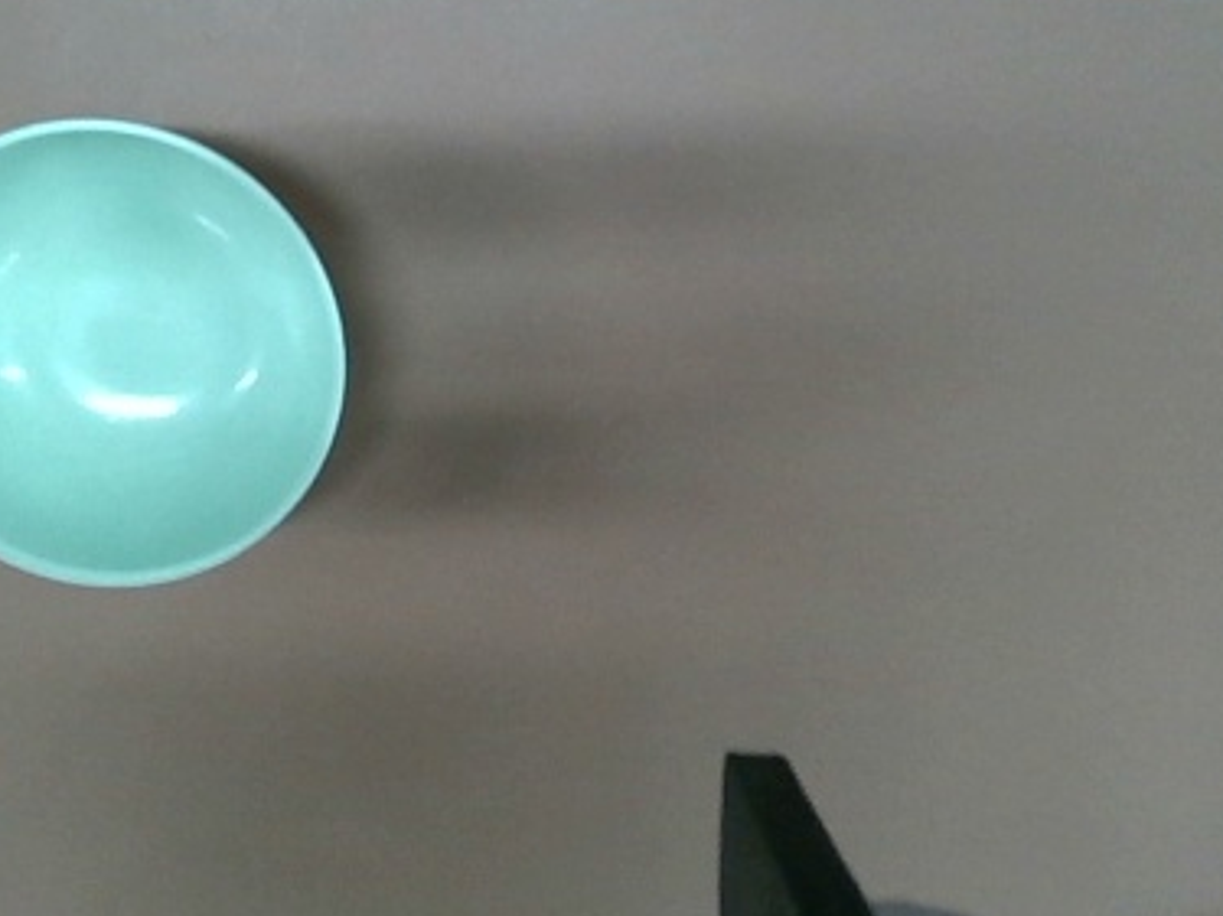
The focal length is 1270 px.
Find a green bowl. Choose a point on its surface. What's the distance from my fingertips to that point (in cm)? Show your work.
Where the fingertips would meet: pixel (362, 780), depth: about 16.4 cm
Green bowl: pixel (99, 324), depth: about 39.8 cm
Ahead = object depth - fingertip depth = 39.8 - 16.4 = 23.4 cm
Right of the fingertips: about -9.8 cm
Down from the fingertips: about -5.9 cm
Total distance = sqrt(ahead^2 + right^2 + down^2) = sqrt(23.4^2 + (-9.8)^2 + (-5.9)^2) = 26.0 cm
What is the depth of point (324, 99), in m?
0.385
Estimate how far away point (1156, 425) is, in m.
0.407
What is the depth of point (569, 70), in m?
0.381
